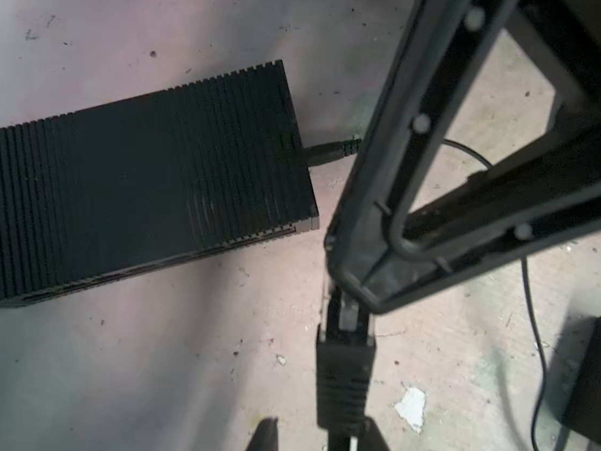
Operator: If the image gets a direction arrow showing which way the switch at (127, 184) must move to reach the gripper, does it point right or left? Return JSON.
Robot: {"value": "right"}
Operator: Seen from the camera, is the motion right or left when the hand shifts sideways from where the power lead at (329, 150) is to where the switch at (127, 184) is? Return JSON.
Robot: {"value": "left"}
